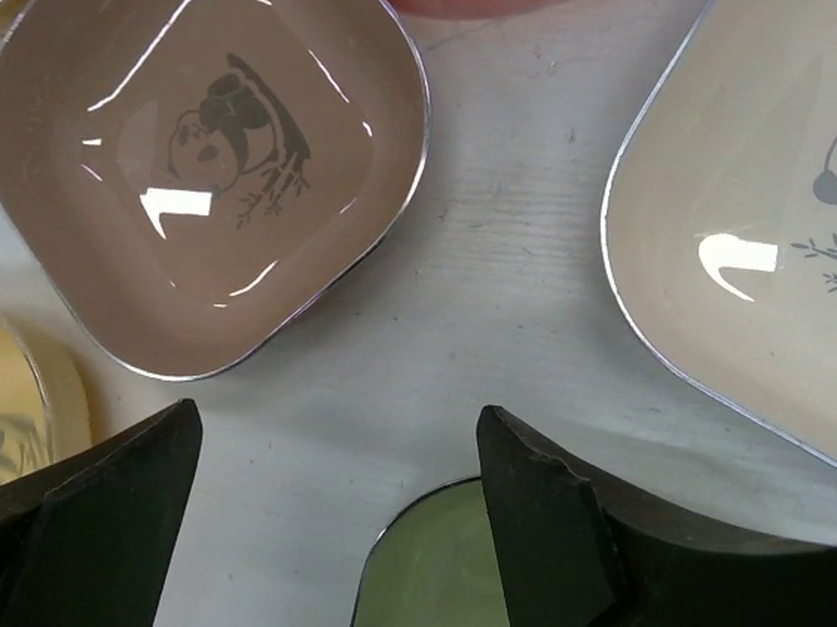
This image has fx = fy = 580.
I'd like the distance from the camera to the brown plate near column 204, row 152. Answer in inches. Tell me briefly.
Roughly 8.7 inches from the viewpoint.

Camera view: the brown plate near column 204, row 152 left or right of the gripper? Answer in a sentence.
It's left for the brown plate near column 204, row 152.

